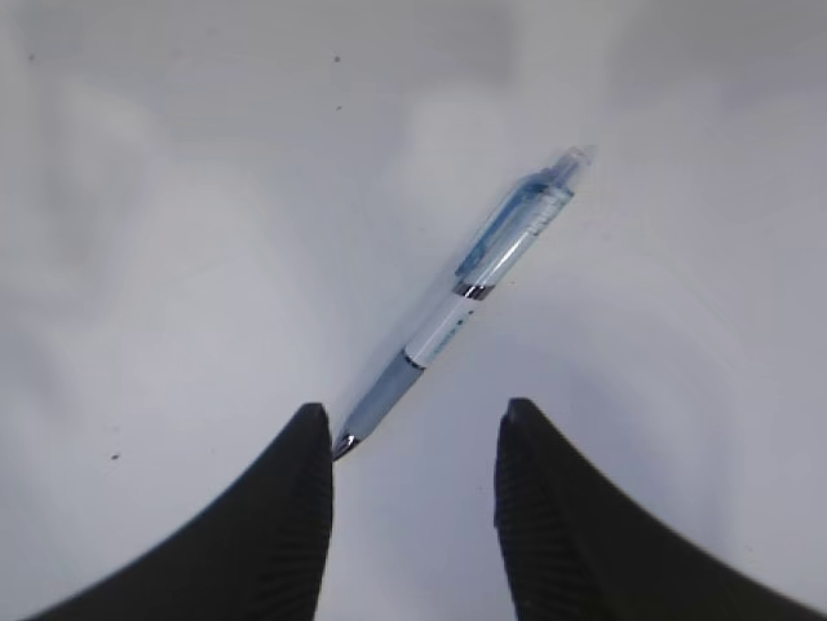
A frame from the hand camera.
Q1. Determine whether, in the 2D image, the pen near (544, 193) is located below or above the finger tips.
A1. The pen near (544, 193) appears above the finger tips in the 2D image.

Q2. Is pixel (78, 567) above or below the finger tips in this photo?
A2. Pixel (78, 567) appears below the finger tips in the photo.

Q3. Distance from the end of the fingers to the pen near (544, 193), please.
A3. Close to 12.4 cm.

